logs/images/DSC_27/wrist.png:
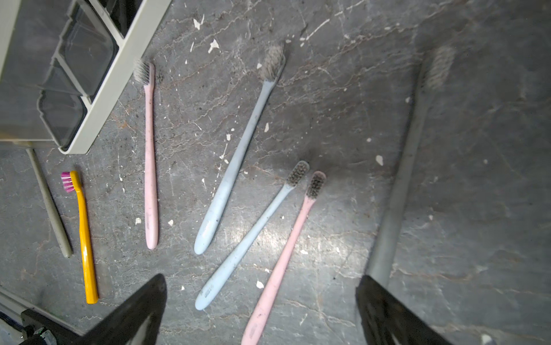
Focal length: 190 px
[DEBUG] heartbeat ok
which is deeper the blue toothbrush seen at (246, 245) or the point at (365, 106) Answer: The blue toothbrush seen at (246, 245)
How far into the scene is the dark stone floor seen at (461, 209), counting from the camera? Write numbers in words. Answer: Twelve centimetres
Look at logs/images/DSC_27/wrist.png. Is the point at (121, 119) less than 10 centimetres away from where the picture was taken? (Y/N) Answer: N
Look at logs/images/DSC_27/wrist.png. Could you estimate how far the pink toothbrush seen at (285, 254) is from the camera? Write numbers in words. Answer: Sixteen centimetres
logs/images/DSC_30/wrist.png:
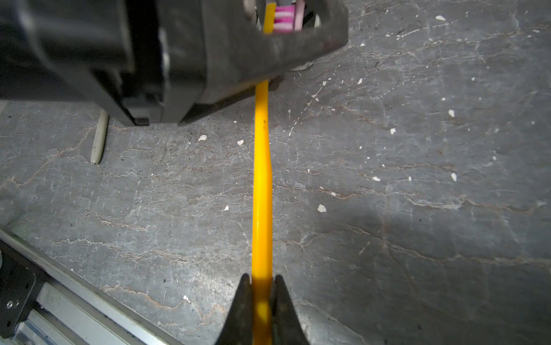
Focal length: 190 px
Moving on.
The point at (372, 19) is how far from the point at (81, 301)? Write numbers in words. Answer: Forty-five centimetres
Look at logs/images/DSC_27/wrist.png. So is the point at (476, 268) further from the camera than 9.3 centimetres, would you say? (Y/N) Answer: Y
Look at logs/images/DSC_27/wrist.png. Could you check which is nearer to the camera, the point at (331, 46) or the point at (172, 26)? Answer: The point at (331, 46)
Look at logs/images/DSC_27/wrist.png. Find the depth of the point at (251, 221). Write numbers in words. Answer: Eighteen centimetres
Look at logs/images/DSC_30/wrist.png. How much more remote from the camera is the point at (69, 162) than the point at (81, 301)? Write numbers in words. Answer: Seven centimetres
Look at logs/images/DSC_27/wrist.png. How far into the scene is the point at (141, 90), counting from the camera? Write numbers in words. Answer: Twenty centimetres
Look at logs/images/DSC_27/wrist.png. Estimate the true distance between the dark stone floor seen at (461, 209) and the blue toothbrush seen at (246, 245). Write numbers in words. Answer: Sixteen centimetres
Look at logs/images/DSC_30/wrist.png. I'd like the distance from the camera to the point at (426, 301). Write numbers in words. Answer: Fifteen centimetres
